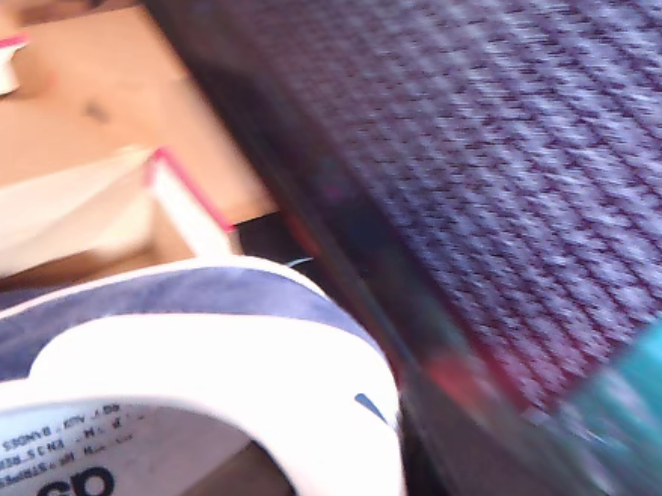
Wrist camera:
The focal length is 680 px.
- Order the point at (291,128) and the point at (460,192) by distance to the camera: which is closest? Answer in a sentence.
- The point at (291,128) and the point at (460,192) differ in depth, and the closer of them is the point at (460,192).
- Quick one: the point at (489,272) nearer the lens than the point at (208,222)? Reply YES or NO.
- YES
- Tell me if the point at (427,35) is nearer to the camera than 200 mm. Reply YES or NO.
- NO
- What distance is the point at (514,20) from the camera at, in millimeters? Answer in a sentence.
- The point at (514,20) sits 297 mm from the camera.
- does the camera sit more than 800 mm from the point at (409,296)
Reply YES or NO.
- NO
